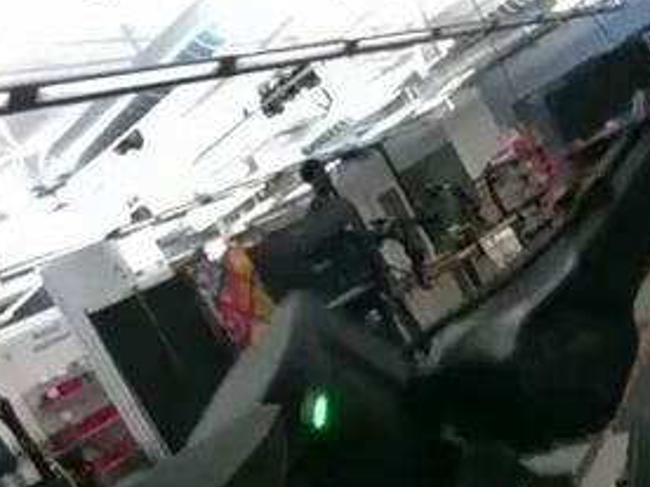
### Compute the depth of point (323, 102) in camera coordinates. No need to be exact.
519 centimeters

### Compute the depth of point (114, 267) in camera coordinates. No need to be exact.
510 centimeters

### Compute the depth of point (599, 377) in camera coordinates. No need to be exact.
28 centimeters

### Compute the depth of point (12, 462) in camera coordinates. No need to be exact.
305 centimeters

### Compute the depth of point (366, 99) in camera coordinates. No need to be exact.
519 centimeters

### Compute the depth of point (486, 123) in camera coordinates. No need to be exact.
513 centimeters

